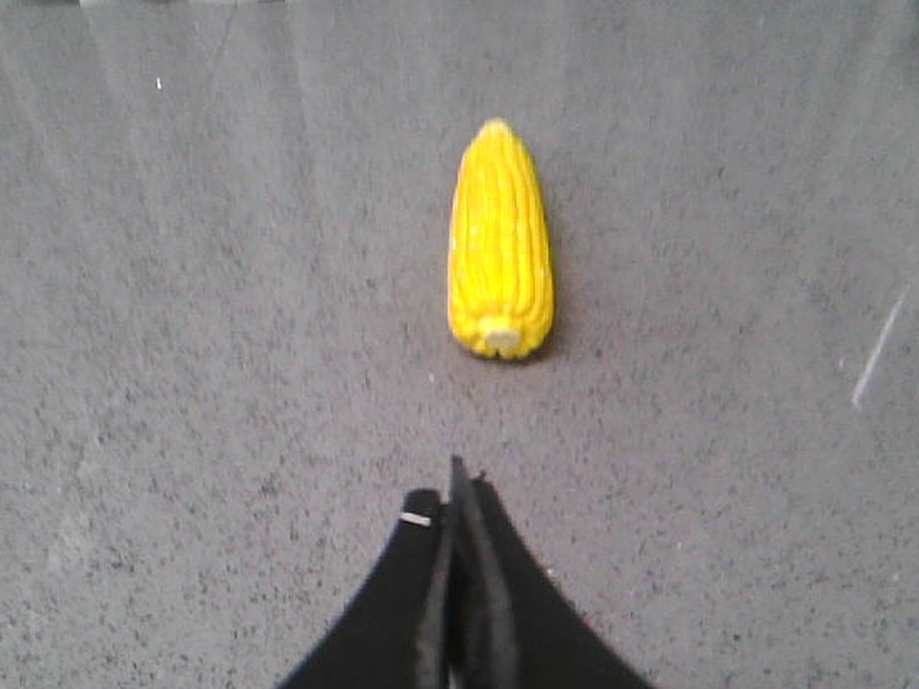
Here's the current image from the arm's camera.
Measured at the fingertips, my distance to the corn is 28.9 centimeters.
